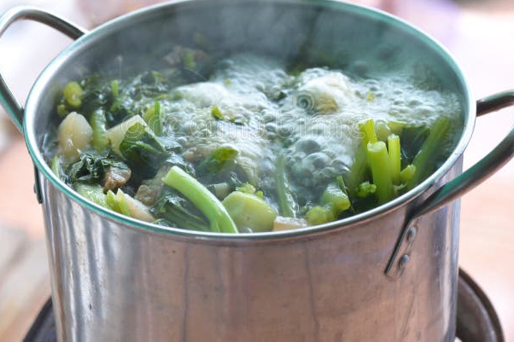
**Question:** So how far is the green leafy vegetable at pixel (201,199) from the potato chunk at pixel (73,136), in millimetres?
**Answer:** Approx. 107mm

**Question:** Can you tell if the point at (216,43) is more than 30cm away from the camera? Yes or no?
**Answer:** Yes

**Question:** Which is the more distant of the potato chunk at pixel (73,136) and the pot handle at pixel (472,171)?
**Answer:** The potato chunk

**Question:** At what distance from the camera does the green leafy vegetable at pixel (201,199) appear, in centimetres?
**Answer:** Approx. 57.7cm

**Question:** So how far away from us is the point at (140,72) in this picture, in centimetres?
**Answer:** Approx. 71.6cm

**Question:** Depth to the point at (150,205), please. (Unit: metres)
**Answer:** Approx. 0.601m

